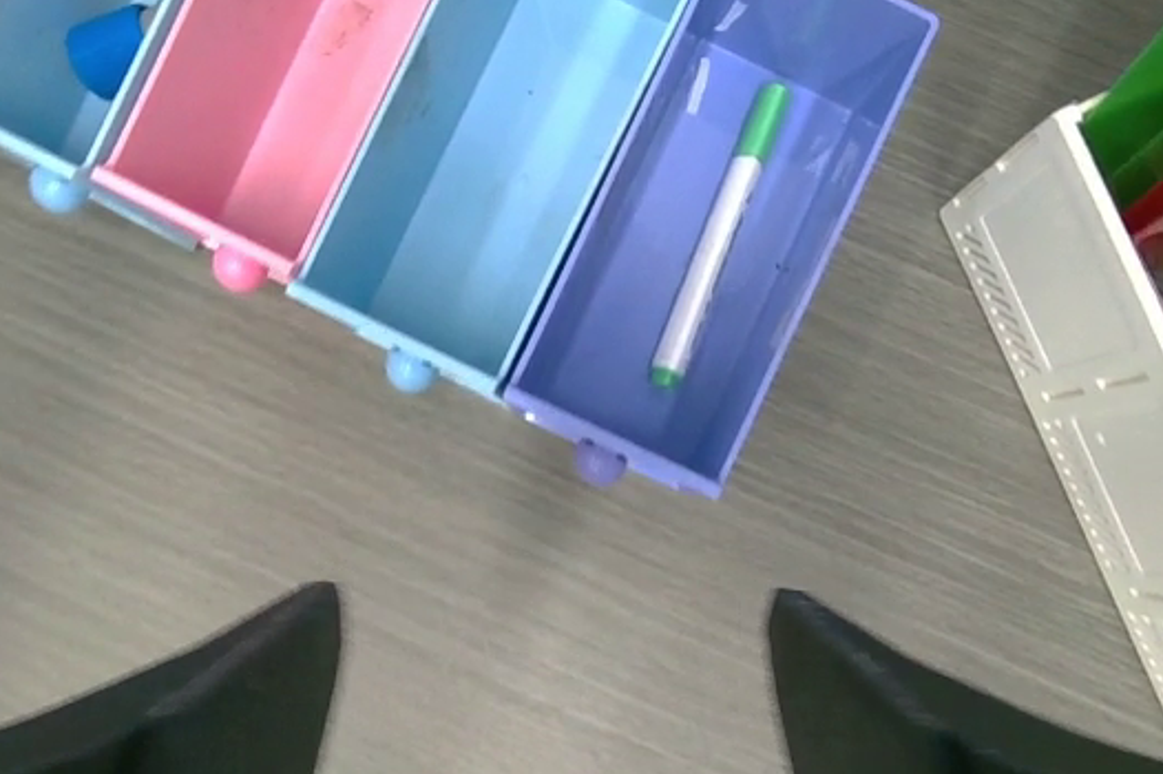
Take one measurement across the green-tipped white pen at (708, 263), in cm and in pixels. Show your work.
Physical span ≈ 12.2 cm
Edges: (660, 386), (779, 84)
Span in the image = √((779 - 660)² + (386 - 84)²) = 325 px
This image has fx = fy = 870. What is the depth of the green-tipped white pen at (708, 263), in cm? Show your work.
Distance = focal length × physical span / span in the image = 870 × 12.2 / 325 = 32.7 cm
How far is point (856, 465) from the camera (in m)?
0.34
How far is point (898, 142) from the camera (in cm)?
33.8
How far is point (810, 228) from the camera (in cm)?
31.0
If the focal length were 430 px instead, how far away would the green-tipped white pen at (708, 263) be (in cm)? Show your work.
Distance = focal length × physical span / span in the image = 430 × 12.2 / 325 = 16.1 cm
